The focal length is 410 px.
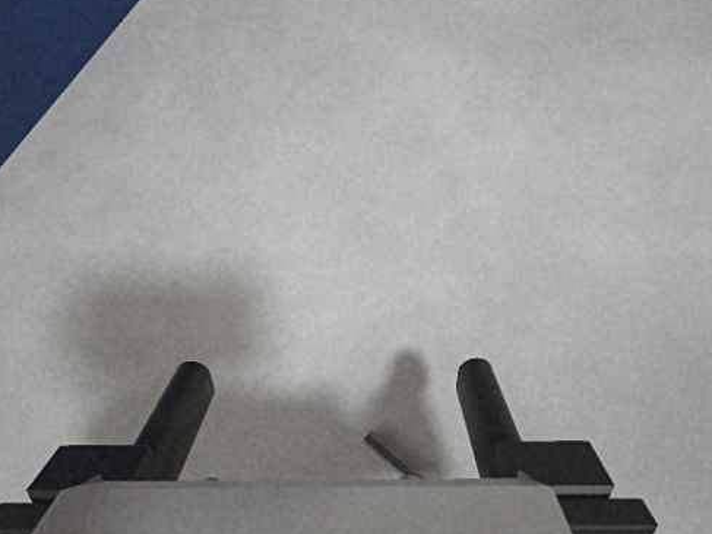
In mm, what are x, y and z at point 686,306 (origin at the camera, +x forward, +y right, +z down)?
(159, 130, 16)

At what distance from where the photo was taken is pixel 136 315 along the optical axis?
17.8 centimetres

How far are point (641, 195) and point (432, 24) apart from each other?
131mm

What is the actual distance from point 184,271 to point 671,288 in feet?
0.665

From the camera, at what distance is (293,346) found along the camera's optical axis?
16.8cm

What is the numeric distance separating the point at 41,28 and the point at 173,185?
0.365 meters

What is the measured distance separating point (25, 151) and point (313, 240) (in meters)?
0.158

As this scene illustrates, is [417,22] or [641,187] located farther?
[417,22]

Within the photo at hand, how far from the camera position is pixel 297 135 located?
19.8 centimetres

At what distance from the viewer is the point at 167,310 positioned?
0.178 metres

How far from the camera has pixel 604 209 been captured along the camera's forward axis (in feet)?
0.570

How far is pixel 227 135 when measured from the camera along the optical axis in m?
0.202

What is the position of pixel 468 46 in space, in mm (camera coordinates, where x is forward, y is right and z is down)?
(205, 56, -110)

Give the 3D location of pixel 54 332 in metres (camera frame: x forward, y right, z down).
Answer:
(0.179, -0.131, 0.029)

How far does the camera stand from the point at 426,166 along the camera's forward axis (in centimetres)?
18.7

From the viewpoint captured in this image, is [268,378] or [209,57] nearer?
[268,378]

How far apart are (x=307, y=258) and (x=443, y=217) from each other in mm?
62

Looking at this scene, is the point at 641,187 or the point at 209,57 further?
the point at 209,57

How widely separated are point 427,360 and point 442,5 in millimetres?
182

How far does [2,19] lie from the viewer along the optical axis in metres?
0.384

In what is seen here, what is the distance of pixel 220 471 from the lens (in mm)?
156
